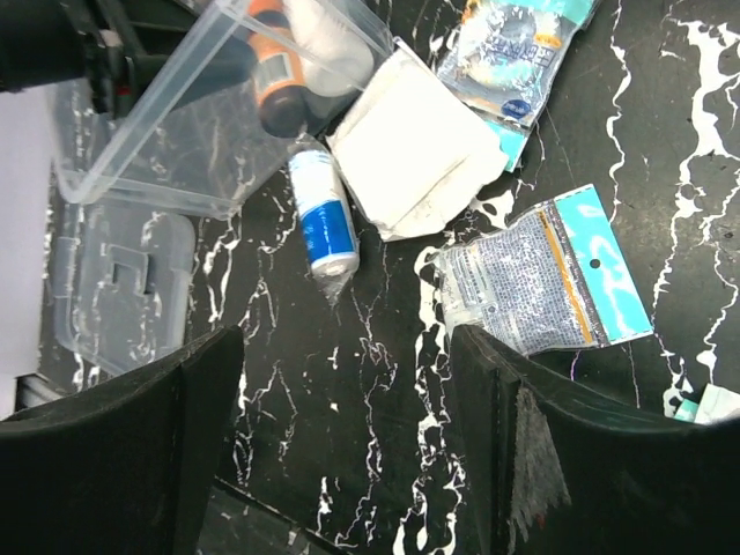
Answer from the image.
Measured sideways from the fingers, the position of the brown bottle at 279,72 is 0.043 metres to the left.
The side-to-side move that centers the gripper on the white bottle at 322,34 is 0.016 metres to the left.
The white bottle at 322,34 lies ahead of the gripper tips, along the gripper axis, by 0.189 metres.
